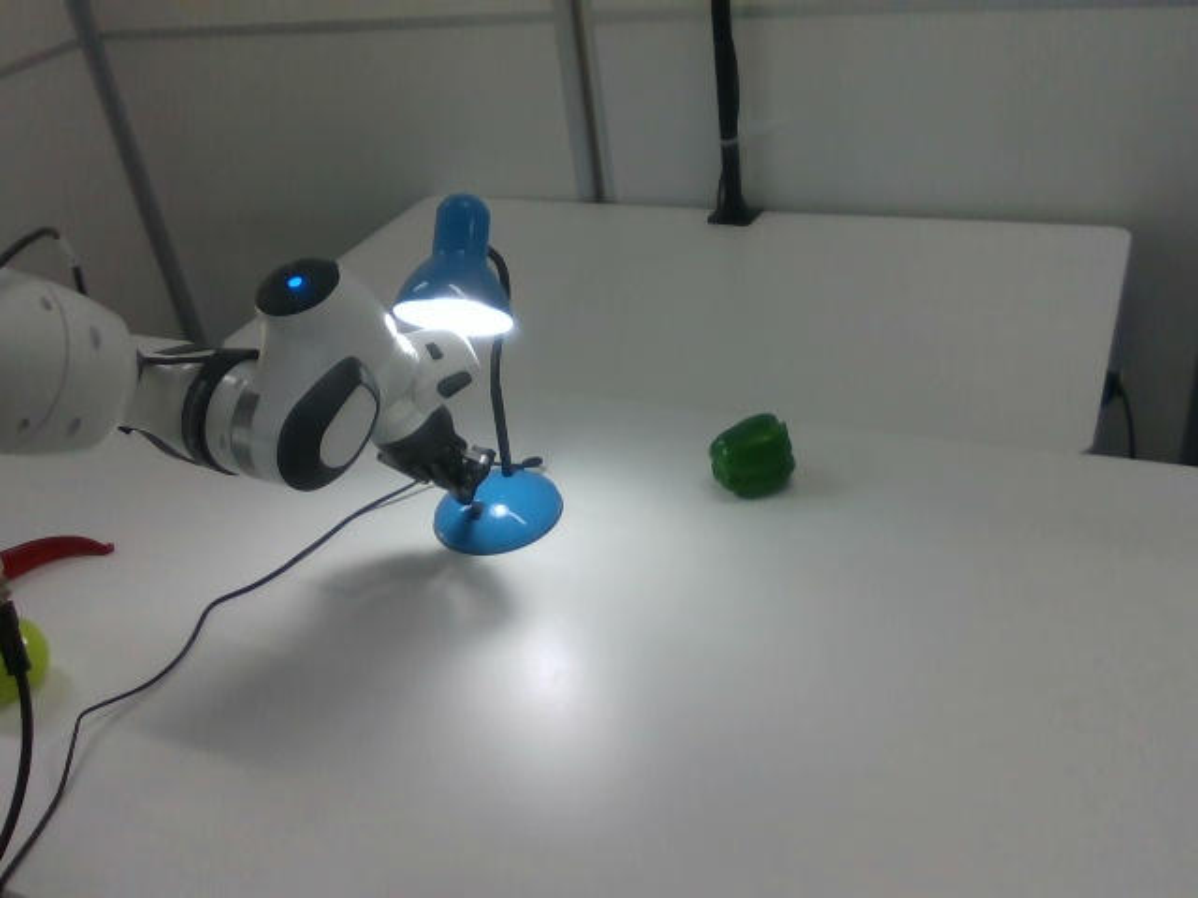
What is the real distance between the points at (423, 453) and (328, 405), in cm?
17.8
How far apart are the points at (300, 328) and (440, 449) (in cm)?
22.3
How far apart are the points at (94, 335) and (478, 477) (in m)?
0.47
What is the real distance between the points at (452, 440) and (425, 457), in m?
0.03
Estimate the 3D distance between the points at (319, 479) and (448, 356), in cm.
17.4
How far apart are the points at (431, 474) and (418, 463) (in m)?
0.07
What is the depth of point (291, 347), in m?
0.87
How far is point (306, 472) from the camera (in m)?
0.88
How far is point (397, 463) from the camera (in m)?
1.06
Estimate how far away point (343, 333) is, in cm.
89.3
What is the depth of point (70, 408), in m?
0.67
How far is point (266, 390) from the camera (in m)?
0.88
